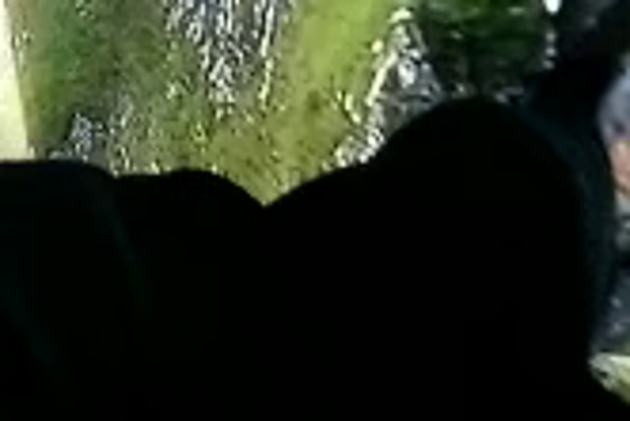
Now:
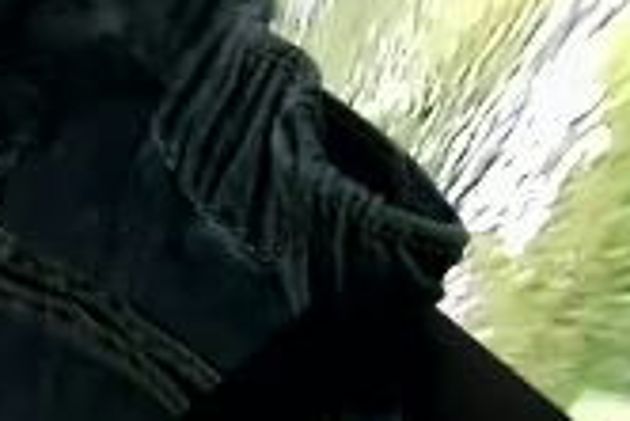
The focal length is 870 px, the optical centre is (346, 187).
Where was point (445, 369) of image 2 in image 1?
on the gripper
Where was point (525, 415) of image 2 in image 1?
on the gripper
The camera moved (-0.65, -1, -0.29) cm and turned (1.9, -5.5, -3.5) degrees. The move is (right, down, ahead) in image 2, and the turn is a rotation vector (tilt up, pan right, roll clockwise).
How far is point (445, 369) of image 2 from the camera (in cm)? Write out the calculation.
Match in image 1: it moves with the camera, so can't triangulate
Depth by eye ≈ 12.7 cm
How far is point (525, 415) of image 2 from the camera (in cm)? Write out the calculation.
Match in image 1: it moves with the camera, so can't triangulate
Depth by eye ≈ 11.3 cm
